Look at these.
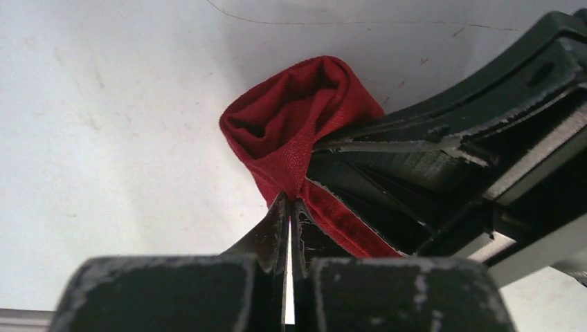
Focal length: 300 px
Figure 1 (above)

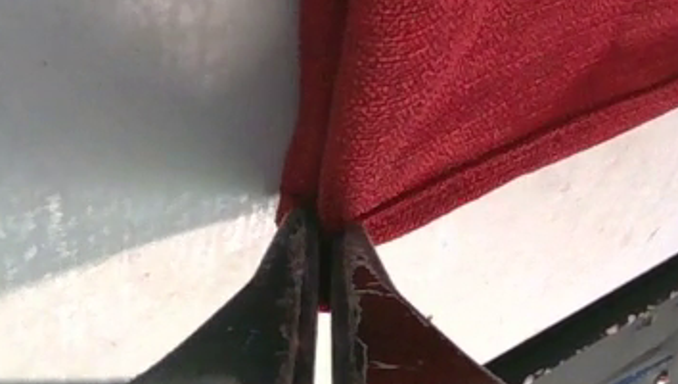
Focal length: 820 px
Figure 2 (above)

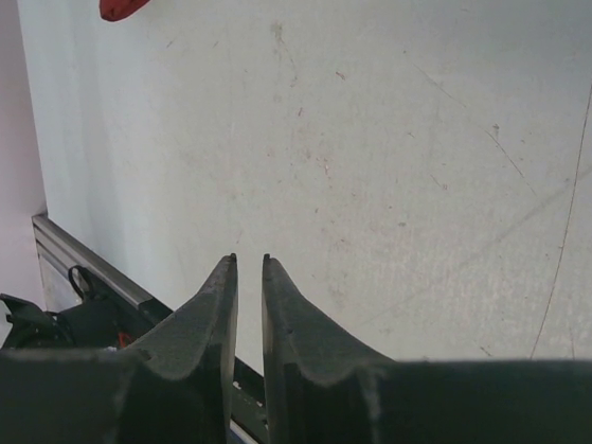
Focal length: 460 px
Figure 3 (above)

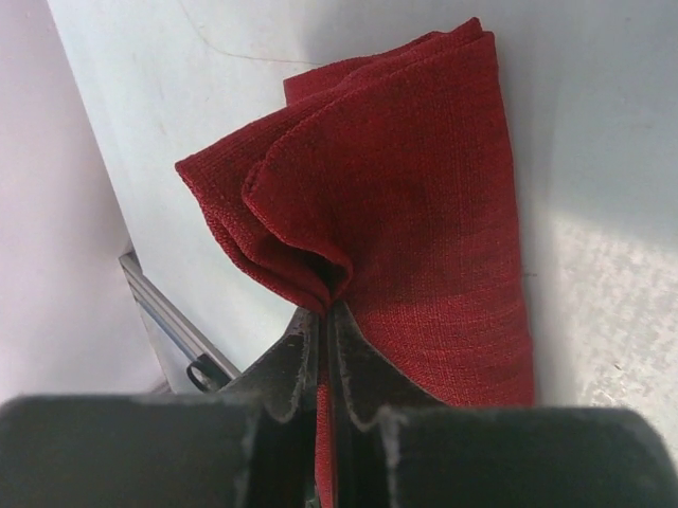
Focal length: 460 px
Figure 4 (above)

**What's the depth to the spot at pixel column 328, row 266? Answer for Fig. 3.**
11.8 inches

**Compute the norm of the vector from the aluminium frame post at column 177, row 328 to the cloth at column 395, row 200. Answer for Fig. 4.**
18.1 inches

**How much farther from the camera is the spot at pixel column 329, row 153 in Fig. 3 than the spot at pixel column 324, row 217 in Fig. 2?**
5.0 inches

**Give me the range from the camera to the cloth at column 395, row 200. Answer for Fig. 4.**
5.4 inches

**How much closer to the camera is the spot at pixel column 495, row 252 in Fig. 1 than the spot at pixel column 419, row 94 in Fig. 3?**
4.9 inches

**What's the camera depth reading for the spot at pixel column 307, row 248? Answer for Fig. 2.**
5.0 inches

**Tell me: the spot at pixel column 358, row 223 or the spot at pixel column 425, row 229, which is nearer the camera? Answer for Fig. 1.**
the spot at pixel column 425, row 229

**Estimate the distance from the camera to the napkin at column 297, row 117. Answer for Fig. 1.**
5.7 inches

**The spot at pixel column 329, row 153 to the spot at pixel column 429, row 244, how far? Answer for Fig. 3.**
3.1 inches

